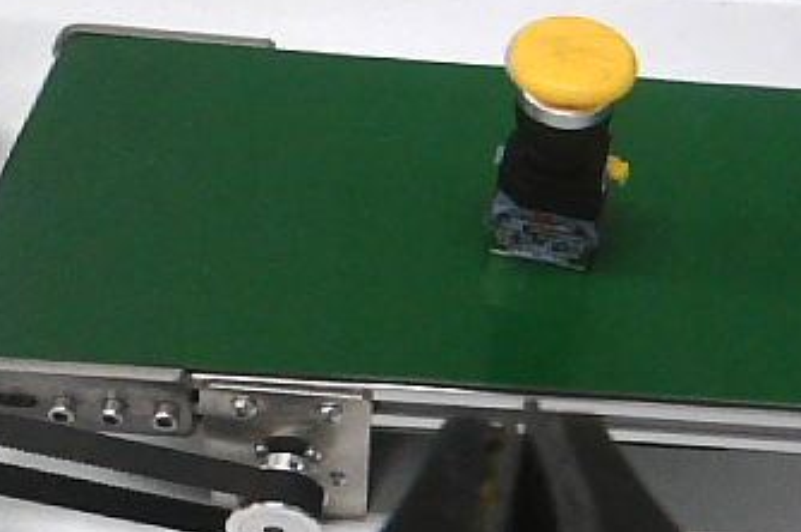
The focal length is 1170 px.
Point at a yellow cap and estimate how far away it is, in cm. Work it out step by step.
Pixel: (569, 61)
Opposite edges: (507, 64), (636, 64)
Span in the image = 636 - 507 = 129 px
Actual span ≈ 3.6 cm
Distance from the camera = focal length × actual span / span in the image = 1170 × 3.6 / 129 = 32.7 cm
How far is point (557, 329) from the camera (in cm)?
35.5
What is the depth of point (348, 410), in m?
0.34
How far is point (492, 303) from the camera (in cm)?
36.0
